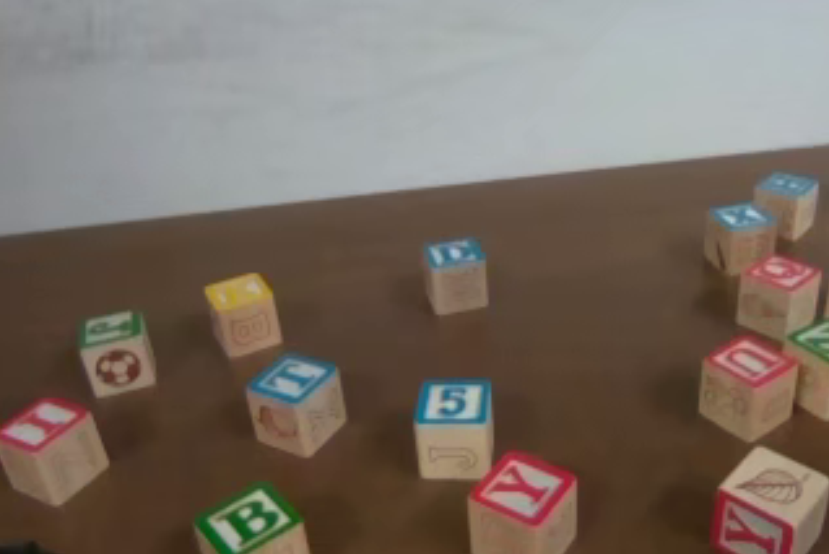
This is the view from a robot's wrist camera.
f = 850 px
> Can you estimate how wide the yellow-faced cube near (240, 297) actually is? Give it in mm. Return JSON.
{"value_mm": 33}
